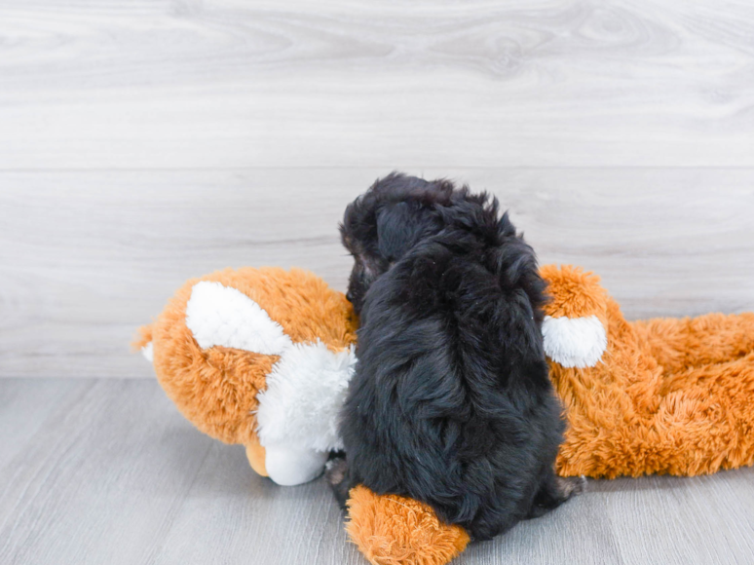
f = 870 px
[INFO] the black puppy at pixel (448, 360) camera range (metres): 0.575
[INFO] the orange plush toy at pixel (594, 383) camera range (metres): 0.685
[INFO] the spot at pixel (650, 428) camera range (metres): 0.684
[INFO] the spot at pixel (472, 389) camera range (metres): 0.578
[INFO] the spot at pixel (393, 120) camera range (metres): 0.770
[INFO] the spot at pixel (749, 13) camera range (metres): 0.745
